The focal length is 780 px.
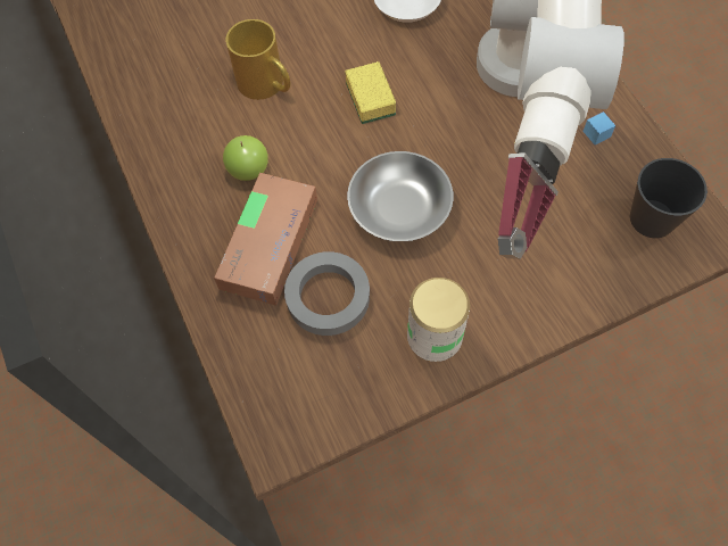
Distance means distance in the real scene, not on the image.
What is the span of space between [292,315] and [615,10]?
1.858 metres

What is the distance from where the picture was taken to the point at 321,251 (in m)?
1.110

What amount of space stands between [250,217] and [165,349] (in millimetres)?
225

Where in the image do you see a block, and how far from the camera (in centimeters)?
(598,127), 115.8 centimeters

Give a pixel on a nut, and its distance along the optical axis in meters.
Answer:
(513, 245), 0.881 meters

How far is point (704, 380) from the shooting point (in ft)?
6.221

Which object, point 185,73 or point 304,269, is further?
point 185,73

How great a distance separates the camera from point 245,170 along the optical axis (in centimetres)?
112.2

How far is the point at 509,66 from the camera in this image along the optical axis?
3.953 ft

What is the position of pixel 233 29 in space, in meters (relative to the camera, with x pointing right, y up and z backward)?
(-0.196, 0.367, -1.173)

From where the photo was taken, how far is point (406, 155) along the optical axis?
3.751 ft

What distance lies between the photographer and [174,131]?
1209 millimetres

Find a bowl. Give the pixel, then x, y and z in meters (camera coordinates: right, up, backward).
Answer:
(399, 196), at (0.053, 0.113, -1.143)

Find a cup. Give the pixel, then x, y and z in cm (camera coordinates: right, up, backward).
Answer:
[667,195], at (43.3, 11.1, -111.3)

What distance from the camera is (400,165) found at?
1.151 metres

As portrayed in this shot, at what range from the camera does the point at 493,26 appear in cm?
112.5

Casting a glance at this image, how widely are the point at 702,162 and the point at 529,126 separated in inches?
57.97

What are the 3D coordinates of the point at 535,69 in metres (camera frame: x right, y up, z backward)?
(0.204, 0.242, -0.931)

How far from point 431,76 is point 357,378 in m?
0.516

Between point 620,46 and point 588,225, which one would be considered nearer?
point 620,46

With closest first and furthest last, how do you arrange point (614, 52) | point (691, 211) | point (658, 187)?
point (614, 52) < point (691, 211) < point (658, 187)
